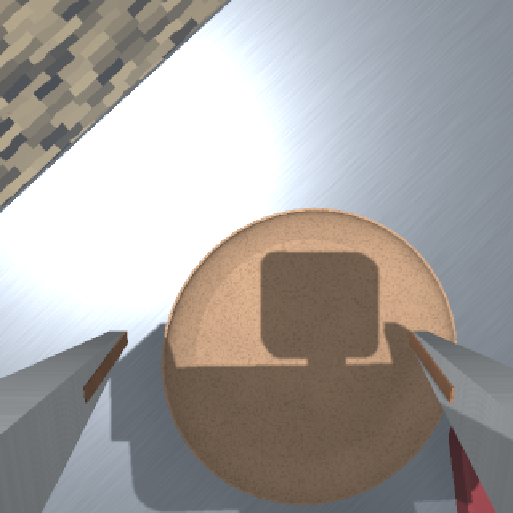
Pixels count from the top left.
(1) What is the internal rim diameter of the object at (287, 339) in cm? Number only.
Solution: 12.9
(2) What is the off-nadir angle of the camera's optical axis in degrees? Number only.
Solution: 7
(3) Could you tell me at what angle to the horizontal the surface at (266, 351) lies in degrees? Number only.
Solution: 0
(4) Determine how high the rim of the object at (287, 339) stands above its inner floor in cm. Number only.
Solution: 1.2
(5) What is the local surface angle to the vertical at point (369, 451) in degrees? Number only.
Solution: 60
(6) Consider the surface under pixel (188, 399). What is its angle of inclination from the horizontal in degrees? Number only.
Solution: 34
